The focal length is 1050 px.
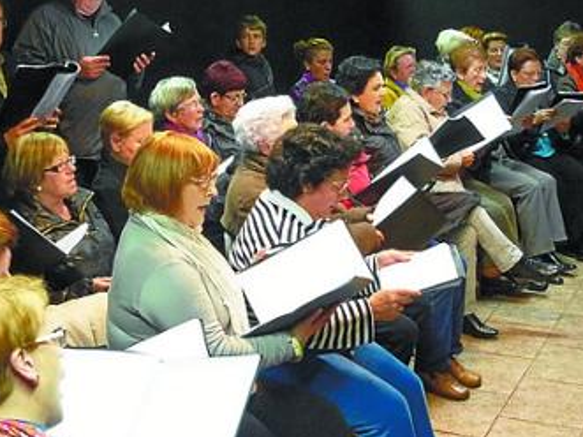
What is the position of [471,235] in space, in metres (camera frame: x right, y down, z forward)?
(0.89, 0.08, 5.31)

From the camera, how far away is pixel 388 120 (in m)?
5.44

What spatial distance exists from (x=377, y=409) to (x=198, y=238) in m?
0.75

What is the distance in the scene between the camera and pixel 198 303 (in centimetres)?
258

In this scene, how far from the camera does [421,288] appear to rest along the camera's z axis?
10.6ft

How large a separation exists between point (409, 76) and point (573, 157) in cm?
157

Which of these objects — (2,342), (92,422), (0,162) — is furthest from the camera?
(0,162)

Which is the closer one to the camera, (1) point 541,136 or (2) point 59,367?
(2) point 59,367

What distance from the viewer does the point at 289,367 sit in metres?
3.06

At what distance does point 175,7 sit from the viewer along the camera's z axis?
6064mm

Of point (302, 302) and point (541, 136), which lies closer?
point (302, 302)

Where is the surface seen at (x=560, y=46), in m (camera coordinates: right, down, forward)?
(1.83, -1.17, 7.33)

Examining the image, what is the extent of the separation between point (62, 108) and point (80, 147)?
182mm

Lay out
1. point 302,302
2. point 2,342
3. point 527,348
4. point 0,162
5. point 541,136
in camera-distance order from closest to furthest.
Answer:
1. point 2,342
2. point 302,302
3. point 0,162
4. point 527,348
5. point 541,136

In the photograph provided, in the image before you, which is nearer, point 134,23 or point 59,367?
point 59,367

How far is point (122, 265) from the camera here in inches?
105

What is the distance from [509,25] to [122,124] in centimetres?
557

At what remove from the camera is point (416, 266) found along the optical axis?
334 centimetres

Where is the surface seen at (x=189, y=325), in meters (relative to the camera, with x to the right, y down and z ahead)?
(-0.24, 0.25, 2.42)

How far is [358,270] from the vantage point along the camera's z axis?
256 cm

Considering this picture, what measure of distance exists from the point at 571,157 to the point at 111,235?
3790mm

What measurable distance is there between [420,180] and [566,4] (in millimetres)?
5126

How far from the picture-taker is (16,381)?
5.43 ft
